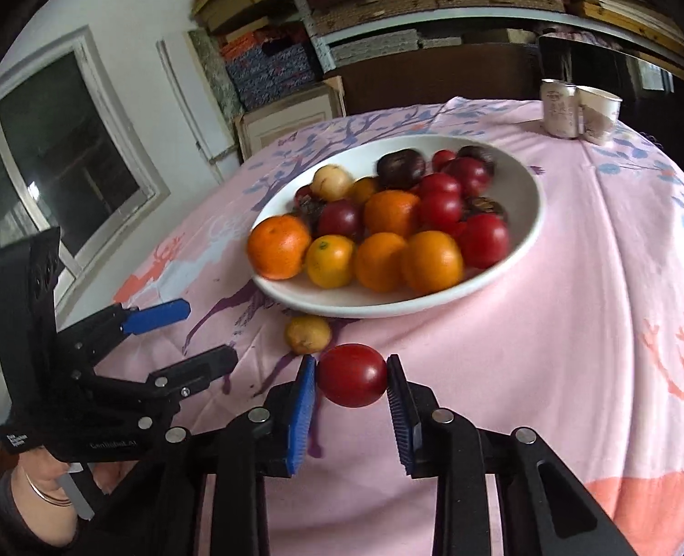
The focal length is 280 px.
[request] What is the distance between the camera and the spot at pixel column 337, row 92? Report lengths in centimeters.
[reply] 106.0cm
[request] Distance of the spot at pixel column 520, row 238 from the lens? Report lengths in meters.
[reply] 0.148m
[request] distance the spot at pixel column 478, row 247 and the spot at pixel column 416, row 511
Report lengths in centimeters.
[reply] 13.5cm
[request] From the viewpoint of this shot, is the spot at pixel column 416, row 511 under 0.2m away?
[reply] yes
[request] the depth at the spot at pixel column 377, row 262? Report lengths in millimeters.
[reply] 167mm
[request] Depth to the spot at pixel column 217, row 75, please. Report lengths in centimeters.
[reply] 119.6cm
